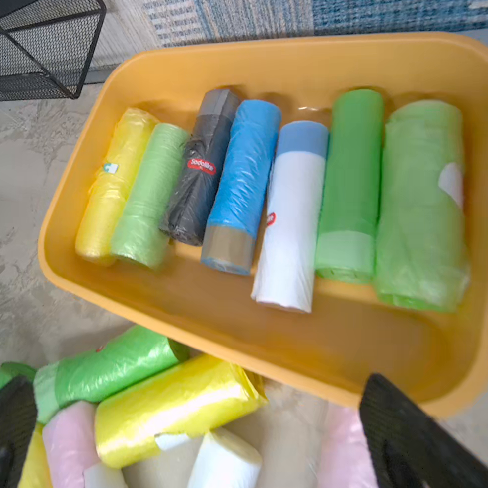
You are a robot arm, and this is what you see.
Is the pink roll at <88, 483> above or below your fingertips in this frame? Below
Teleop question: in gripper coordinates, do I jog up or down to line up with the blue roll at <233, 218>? Down
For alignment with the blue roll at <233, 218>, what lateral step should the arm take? Right 2.9 centimeters
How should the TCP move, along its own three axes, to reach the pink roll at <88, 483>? Left 8.3 centimeters; down 19.8 centimeters; forward 7.8 centimeters
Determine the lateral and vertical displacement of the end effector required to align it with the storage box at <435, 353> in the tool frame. Right 16.0 centimeters; down 9.2 centimeters
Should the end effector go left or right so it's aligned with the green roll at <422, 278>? Right
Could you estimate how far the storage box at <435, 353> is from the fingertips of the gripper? 21.0 centimeters
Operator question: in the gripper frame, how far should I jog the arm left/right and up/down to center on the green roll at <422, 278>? Right 13.8 centimeters; down 3.8 centimeters
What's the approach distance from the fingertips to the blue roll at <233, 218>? 18.7 centimeters
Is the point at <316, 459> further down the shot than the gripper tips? Yes
